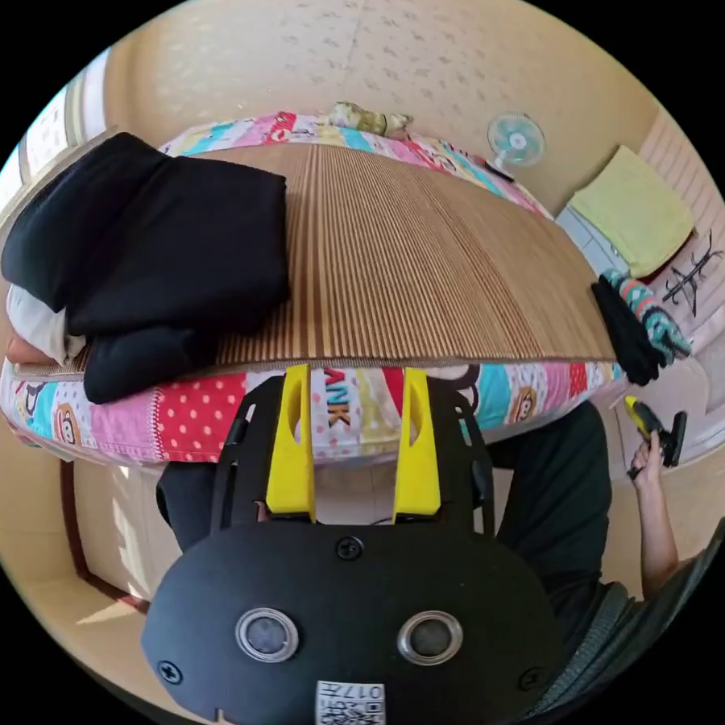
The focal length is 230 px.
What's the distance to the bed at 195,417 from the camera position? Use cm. 22.5 cm
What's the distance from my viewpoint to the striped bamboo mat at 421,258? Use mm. 420 mm
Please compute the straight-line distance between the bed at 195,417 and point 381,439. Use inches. 9.4 in
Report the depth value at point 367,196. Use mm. 495 mm
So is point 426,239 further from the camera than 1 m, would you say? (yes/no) No
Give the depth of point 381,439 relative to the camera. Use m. 0.289 m
